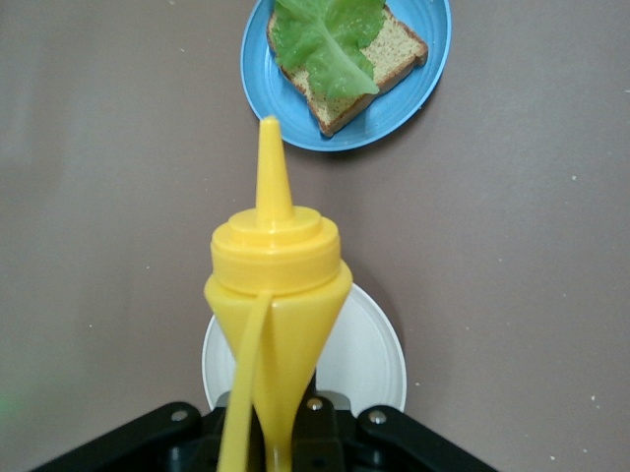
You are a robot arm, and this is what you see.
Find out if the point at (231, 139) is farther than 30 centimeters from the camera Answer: Yes
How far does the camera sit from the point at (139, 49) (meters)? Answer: 0.445 meters from the camera.
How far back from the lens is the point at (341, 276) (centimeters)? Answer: 11.0 centimeters or so.
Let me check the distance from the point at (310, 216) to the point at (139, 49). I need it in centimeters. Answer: Best guess: 45.1 centimeters.
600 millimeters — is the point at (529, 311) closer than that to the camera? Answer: Yes
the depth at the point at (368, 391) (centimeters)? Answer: 34.6 centimeters from the camera.
